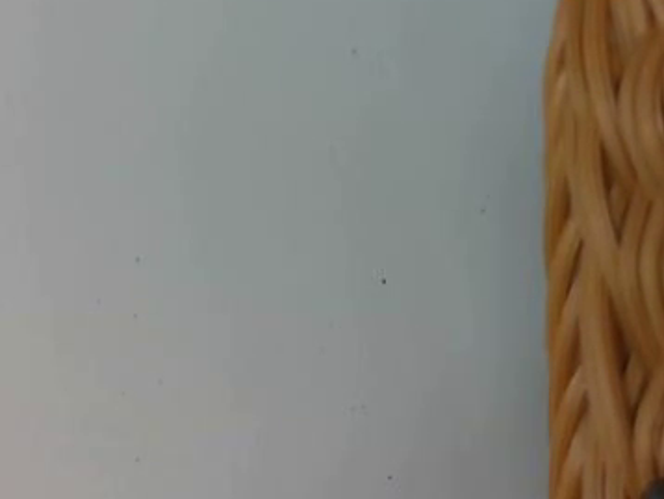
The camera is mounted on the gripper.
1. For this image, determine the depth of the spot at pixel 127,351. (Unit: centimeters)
25.2 centimeters
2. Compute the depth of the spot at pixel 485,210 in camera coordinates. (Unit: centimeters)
31.7 centimeters
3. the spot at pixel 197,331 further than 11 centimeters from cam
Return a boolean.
true
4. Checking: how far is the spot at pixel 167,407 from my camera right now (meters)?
0.255 meters
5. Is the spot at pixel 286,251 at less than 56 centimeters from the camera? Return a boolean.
true
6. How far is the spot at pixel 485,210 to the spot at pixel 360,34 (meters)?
0.060 meters
